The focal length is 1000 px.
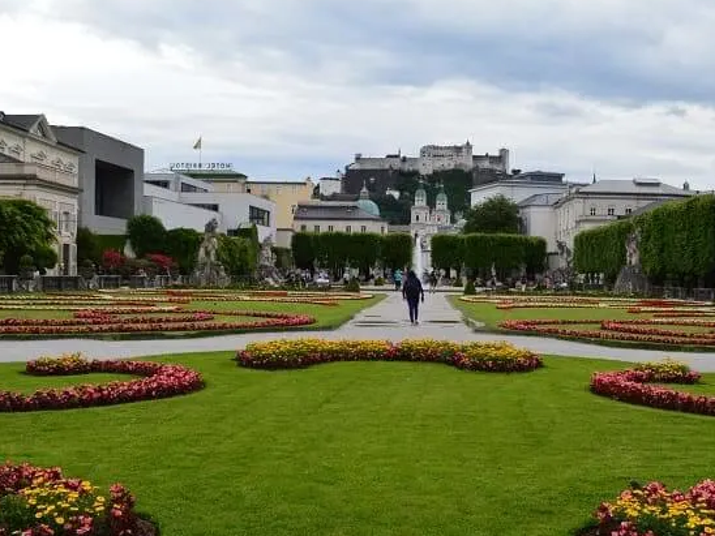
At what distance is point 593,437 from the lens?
1028cm

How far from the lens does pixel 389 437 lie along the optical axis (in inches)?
402

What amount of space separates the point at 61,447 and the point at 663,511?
19.6 ft

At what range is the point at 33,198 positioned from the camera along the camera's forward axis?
228 ft

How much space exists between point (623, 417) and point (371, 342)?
786 cm

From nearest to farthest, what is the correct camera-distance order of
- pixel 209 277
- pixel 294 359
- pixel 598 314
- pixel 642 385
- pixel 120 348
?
pixel 642 385, pixel 294 359, pixel 120 348, pixel 598 314, pixel 209 277

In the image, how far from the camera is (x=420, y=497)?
779cm

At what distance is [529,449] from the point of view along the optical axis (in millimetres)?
9717

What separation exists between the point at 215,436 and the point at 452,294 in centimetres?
6263

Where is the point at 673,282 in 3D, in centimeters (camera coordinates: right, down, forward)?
(2187, 97, 6784)

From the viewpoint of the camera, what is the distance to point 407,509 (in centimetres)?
746

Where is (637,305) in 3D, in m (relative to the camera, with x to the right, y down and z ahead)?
(12.57, 1.69, 44.15)

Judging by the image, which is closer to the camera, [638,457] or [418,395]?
[638,457]

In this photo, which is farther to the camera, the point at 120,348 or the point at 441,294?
the point at 441,294

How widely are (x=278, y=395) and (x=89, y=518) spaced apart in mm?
6714

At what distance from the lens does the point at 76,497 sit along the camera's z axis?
680cm

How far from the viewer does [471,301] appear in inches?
1994

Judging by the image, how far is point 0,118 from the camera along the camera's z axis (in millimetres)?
79526

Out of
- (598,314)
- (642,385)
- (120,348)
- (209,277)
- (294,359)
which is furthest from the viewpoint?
(209,277)

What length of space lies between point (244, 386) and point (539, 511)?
24.4 feet

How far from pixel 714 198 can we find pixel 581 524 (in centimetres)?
5481

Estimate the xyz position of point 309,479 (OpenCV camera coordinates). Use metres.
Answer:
(-0.40, 1.79, 8.45)

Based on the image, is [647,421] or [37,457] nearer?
[37,457]
